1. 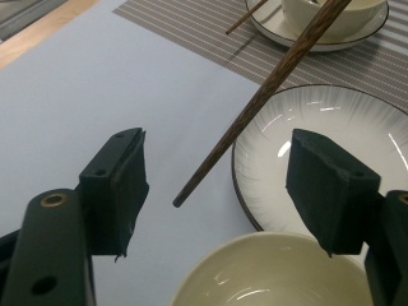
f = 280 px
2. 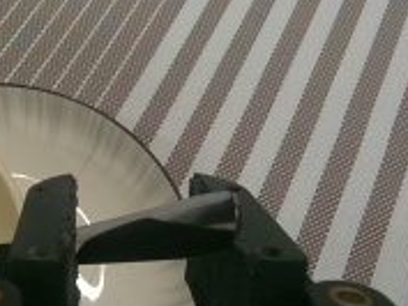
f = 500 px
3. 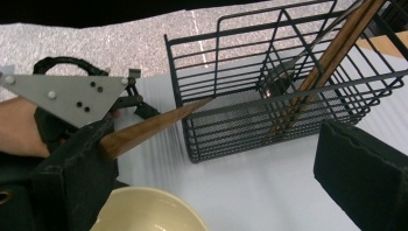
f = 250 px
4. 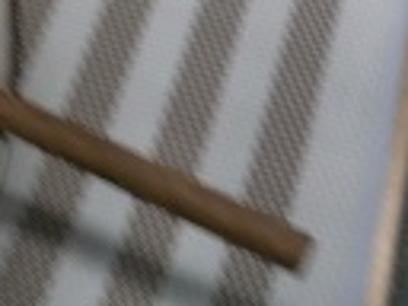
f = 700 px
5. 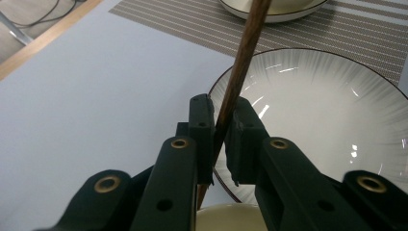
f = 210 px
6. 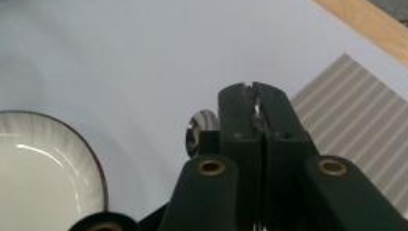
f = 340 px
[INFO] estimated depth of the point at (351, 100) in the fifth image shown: 0.211 m.
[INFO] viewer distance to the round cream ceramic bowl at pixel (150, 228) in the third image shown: 0.226 m.
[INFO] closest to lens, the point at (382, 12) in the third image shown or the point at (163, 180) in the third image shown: The point at (163, 180) in the third image shown.
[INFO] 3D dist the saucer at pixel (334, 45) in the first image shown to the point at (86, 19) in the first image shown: 0.350 m.
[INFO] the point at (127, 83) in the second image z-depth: 0.266 m.
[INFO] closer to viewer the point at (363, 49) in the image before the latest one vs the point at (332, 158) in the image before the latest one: The point at (332, 158) in the image before the latest one.
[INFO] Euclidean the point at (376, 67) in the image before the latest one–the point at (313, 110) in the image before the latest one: 0.110 m.
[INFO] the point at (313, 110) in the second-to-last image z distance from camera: 0.217 m.
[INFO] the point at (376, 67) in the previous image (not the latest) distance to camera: 0.248 m.
